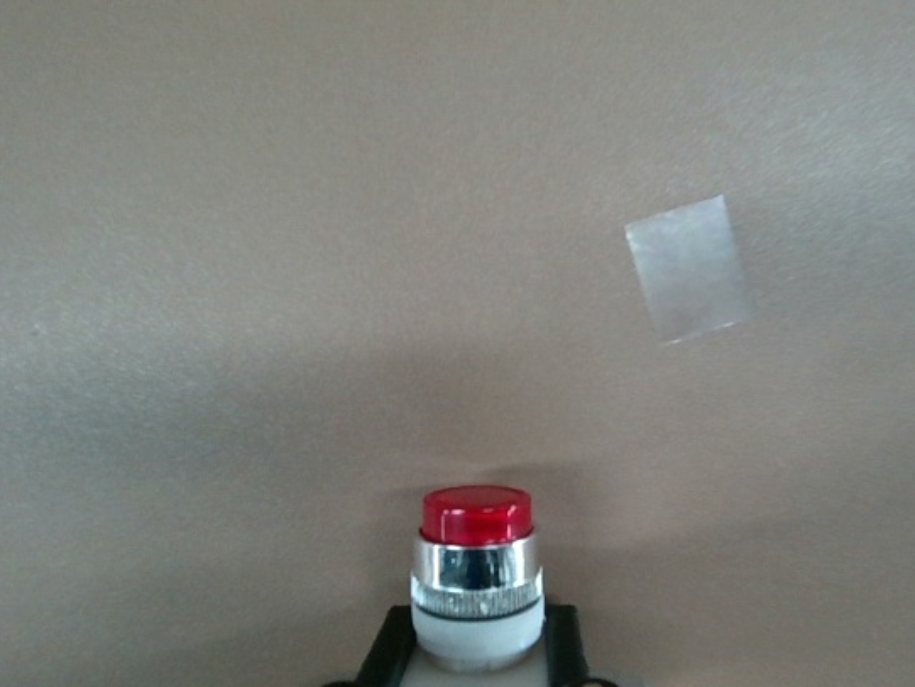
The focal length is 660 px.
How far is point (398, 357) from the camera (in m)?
0.153
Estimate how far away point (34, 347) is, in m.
0.151
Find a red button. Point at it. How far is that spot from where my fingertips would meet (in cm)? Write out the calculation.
Where the fingertips would meet: at (483, 644), depth ≈ 16.4 cm
Red button: at (469, 515), depth ≈ 12.3 cm
Forward = object depth − fingertip depth = 12.3 − 16.4 = -4.1 cm
Right of the fingertips ≈ 0.0 cm
Down from the fingertips ≈ -4.0 cm
Straight-line distance = √(forward² + right² + down²) = √((-4.1)² + 0.0² + (-4.0)²) = 5.7 cm
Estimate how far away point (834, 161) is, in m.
0.150
